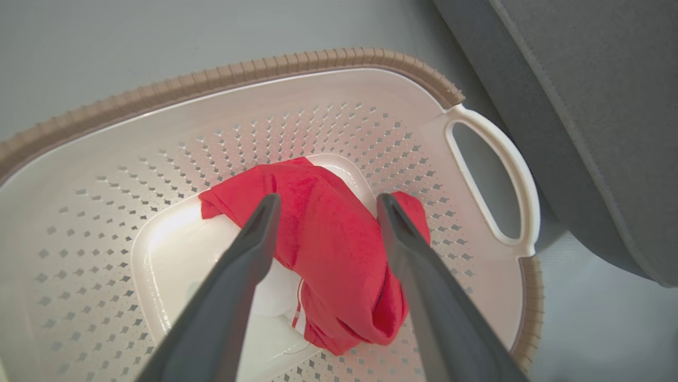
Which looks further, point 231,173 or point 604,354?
point 604,354

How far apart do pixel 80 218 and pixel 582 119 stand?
432mm

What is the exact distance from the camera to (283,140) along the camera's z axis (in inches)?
9.41

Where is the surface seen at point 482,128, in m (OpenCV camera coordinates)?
(0.091, -0.035, 0.163)

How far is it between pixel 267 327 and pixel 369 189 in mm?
173

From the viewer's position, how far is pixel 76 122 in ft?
0.394

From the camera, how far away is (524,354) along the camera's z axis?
0.489 feet

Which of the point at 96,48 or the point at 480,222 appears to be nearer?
the point at 480,222

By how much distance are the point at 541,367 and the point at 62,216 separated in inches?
20.72

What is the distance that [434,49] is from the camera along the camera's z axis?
1.340ft

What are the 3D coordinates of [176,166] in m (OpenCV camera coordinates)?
(-0.125, -0.013, 0.197)

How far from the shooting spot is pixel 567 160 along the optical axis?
0.282 metres

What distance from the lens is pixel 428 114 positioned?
0.626 feet

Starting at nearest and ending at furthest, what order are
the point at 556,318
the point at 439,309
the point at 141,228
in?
the point at 439,309
the point at 141,228
the point at 556,318

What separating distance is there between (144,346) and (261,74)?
0.239 metres

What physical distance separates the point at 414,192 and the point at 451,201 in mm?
37

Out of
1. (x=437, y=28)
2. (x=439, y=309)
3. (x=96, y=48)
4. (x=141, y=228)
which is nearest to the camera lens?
(x=439, y=309)

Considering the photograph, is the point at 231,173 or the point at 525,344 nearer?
the point at 525,344

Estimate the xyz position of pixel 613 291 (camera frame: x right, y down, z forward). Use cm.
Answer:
(44.3, 17.5, 39.3)

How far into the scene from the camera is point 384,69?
181 millimetres

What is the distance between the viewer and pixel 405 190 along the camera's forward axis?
0.801ft

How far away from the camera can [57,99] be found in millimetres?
251

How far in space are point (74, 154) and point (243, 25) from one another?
0.276 meters
